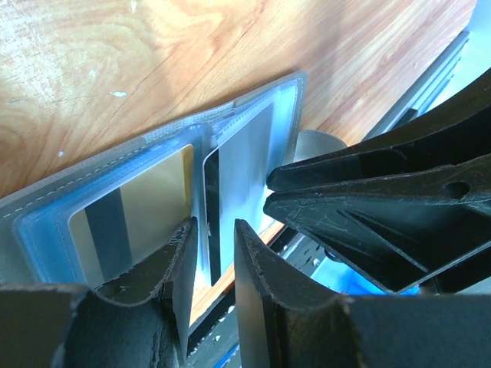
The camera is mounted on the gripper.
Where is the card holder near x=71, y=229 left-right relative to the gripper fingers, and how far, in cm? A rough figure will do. left: 4 centimeters
